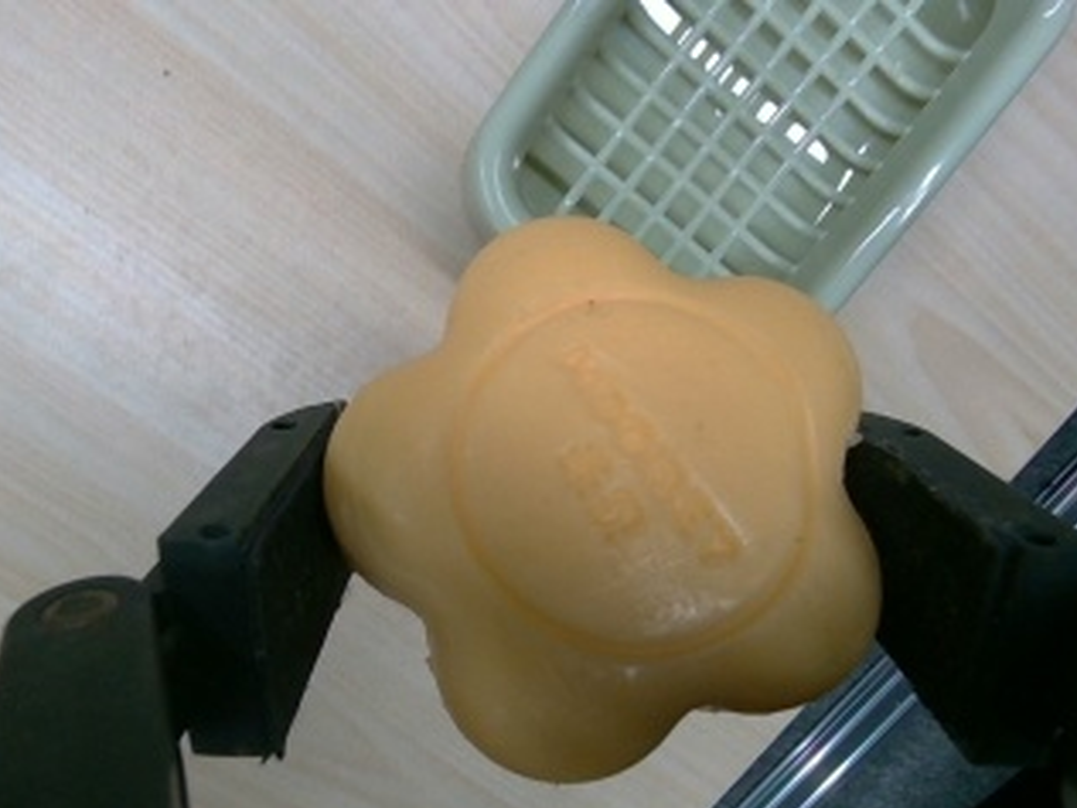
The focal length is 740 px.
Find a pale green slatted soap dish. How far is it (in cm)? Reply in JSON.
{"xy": [754, 127], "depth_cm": 18.0}
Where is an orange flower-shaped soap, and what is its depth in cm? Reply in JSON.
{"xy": [587, 502], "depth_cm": 7.1}
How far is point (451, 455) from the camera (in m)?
0.075
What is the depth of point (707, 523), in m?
0.071
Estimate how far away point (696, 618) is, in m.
0.070
